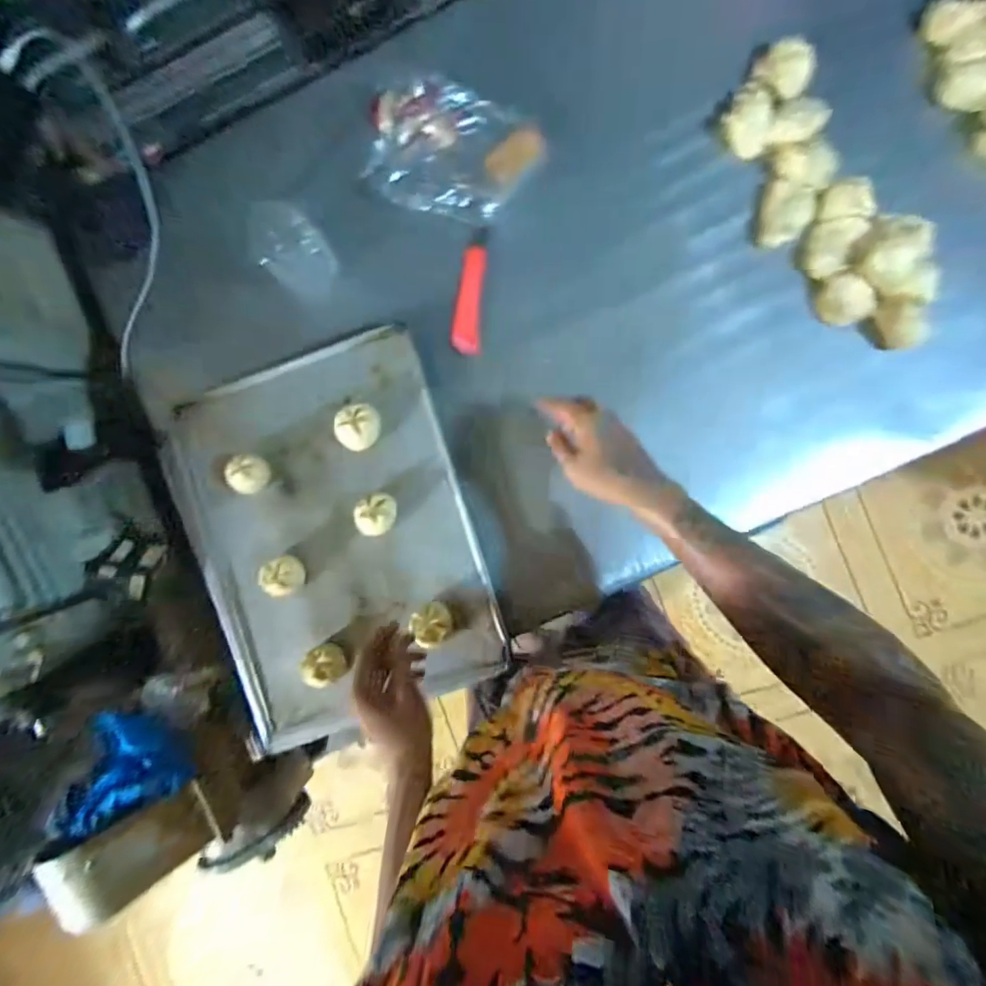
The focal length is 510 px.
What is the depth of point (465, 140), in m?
0.643
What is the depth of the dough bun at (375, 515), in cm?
64.3
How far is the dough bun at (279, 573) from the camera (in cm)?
63.8
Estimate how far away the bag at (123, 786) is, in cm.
64.5
